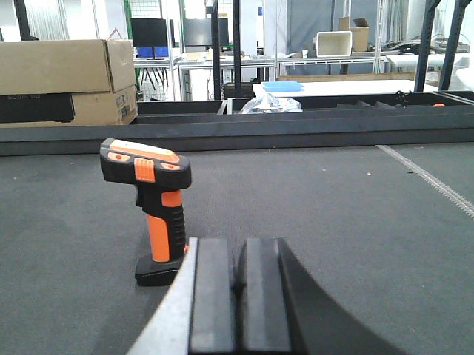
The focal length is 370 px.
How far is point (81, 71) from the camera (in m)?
0.951
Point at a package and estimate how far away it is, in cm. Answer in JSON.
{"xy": [78, 66], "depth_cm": 94.6}
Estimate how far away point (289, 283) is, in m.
0.094
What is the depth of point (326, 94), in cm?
206.3
